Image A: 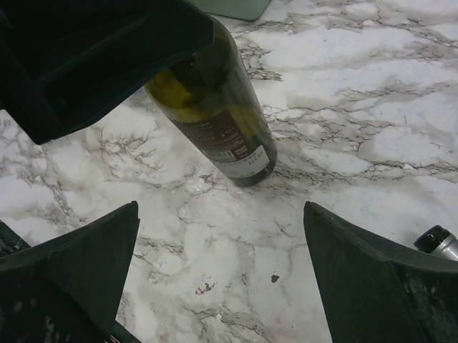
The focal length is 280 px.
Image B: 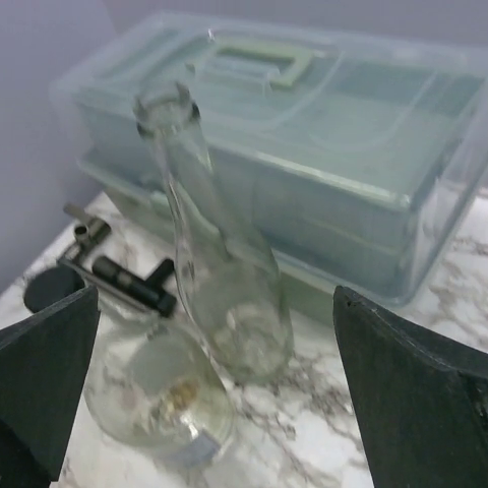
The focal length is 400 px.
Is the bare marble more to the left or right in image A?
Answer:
Right
